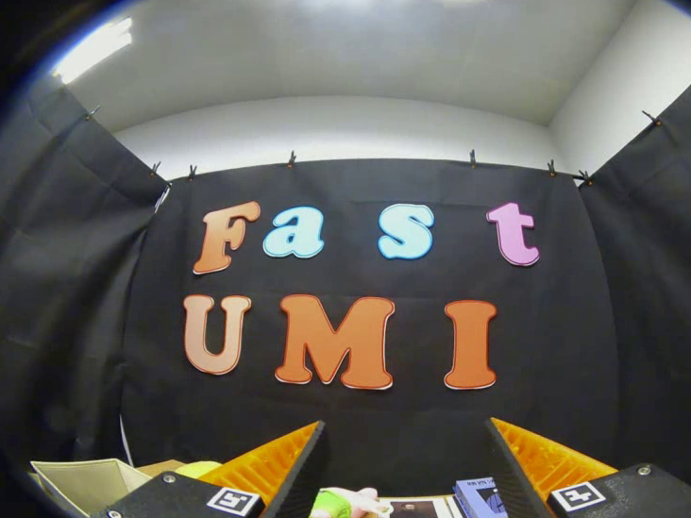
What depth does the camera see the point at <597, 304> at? 79.5 centimeters
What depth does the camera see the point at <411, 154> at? 162.5 centimeters
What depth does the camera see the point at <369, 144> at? 168.2 centimeters
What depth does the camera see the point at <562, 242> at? 94.7 centimeters
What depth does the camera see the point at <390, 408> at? 77.1 centimeters
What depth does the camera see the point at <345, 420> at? 77.2 centimeters
